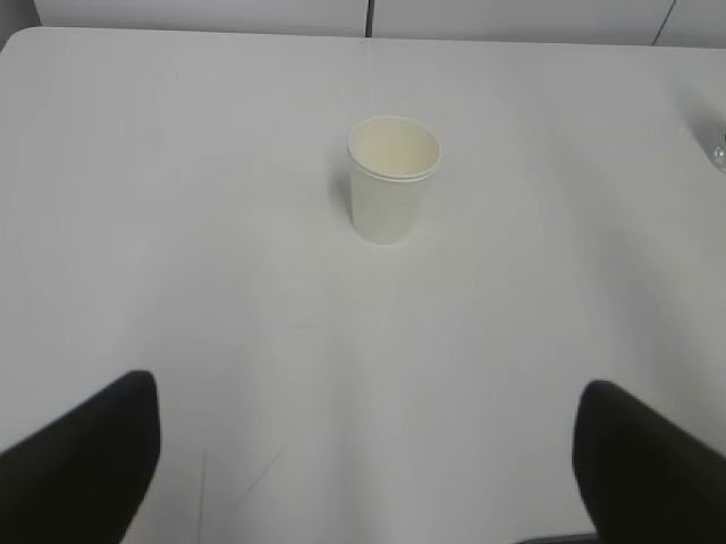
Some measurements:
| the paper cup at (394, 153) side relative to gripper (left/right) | right |
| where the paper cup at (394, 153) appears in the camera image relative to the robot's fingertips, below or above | above |
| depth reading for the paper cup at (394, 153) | 43.6 cm |
